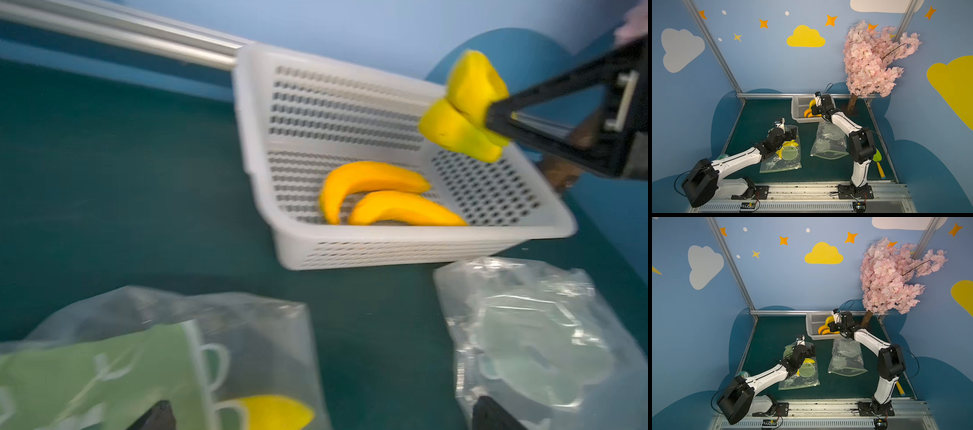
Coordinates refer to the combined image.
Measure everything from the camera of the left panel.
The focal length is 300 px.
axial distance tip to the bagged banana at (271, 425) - 5.0 centimetres
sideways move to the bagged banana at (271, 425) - 3.3 centimetres to the left
